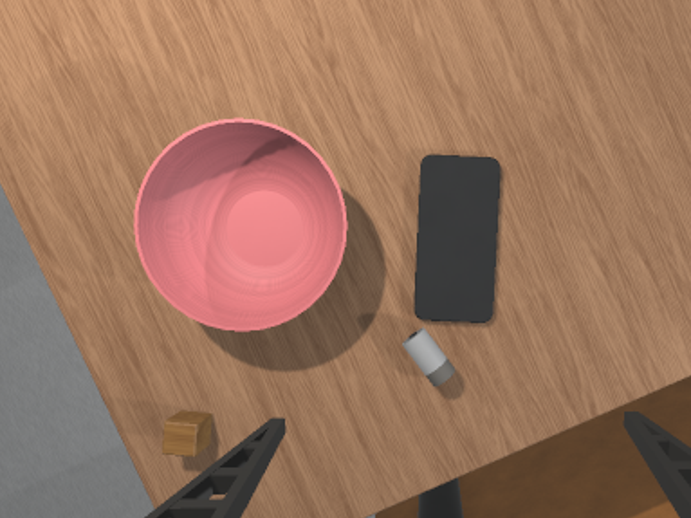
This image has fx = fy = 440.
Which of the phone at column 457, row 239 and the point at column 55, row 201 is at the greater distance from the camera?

The more distant is the point at column 55, row 201.

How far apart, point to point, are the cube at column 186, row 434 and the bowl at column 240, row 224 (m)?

Roughly 0.197m.

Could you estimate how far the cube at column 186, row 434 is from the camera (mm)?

I'd estimate 437mm.

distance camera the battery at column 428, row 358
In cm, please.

39.8cm from the camera.

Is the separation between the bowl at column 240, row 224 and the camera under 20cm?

no

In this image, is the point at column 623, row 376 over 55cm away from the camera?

no

